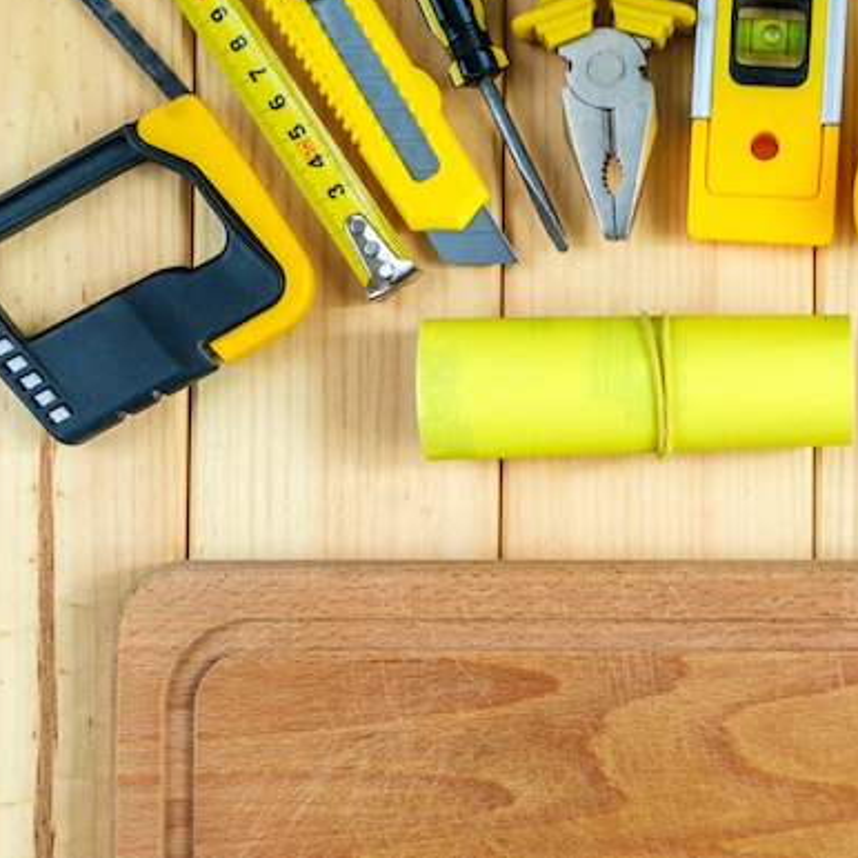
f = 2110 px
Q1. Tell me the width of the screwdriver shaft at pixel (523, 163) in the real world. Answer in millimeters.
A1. 4 millimeters.

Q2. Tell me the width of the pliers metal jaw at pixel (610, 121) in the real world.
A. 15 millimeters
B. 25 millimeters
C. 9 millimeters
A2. B

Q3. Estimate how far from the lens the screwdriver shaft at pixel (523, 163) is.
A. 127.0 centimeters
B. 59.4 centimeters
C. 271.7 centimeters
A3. B

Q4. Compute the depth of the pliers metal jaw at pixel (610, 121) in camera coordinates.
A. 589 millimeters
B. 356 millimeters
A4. A

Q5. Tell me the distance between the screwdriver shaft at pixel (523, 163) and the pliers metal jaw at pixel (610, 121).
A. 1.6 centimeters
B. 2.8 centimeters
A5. B

